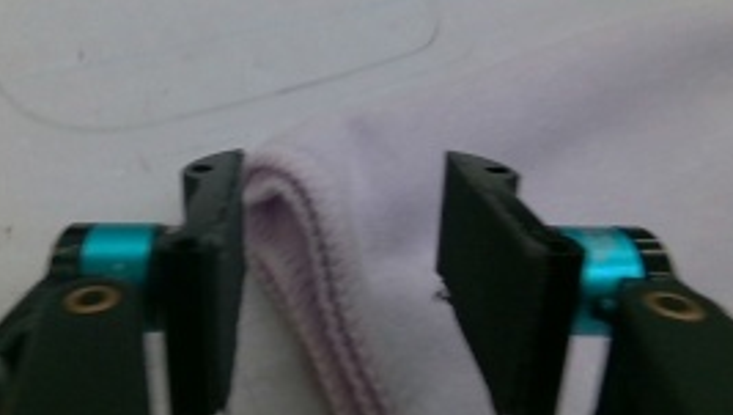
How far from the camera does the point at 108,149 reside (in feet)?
0.44

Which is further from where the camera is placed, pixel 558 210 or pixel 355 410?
pixel 558 210

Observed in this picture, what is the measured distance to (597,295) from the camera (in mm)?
80

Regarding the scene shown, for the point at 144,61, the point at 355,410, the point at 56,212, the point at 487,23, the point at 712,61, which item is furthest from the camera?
the point at 712,61

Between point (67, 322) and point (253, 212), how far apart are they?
0.05 m

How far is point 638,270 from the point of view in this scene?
0.268 ft

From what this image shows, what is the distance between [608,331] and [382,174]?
0.07 m

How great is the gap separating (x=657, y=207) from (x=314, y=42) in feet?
0.37

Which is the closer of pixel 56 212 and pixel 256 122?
pixel 56 212

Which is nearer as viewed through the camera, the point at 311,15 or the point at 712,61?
the point at 311,15

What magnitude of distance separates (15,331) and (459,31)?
0.18 m

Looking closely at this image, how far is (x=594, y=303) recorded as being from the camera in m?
0.08

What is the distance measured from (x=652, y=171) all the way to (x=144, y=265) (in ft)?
0.55

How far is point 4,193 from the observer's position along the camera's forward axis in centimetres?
11.9

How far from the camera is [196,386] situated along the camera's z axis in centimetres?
7.3

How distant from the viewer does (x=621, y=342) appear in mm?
73

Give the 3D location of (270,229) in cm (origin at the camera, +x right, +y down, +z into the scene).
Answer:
(-1.7, 0.4, 10.3)

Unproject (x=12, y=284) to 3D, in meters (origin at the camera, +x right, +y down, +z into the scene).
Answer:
(-0.069, 0.015, 0.109)

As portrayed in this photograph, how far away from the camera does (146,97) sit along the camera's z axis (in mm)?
147

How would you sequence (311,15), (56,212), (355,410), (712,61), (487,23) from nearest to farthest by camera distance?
1. (355,410)
2. (56,212)
3. (311,15)
4. (487,23)
5. (712,61)

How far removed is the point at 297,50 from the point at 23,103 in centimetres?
7.8

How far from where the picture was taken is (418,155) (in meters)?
0.15

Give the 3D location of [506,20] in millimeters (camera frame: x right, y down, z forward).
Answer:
(50, -68, 220)
